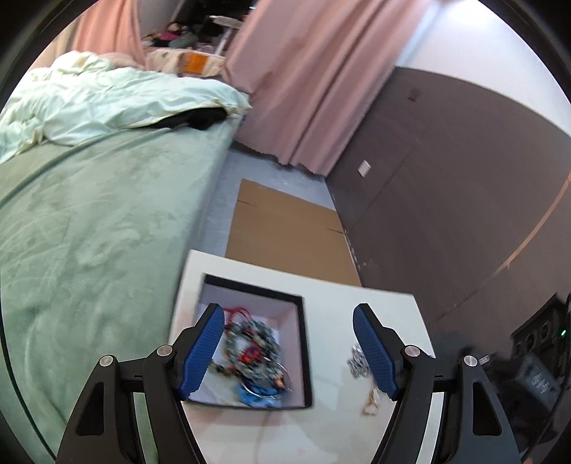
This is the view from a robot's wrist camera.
the surface at (x=115, y=218) compared to the surface at (x=288, y=138), nearer: the surface at (x=115, y=218)
the surface at (x=257, y=362) compared to the surface at (x=476, y=243), nearer: the surface at (x=257, y=362)
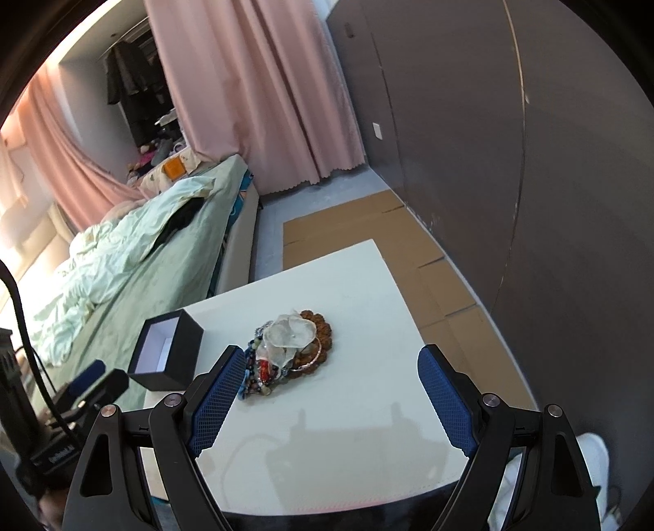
the surface at (x=350, y=237) compared to the surface at (x=171, y=269), nearer: the surface at (x=171, y=269)
the surface at (x=281, y=257) compared to the surface at (x=231, y=334), nearer: the surface at (x=231, y=334)
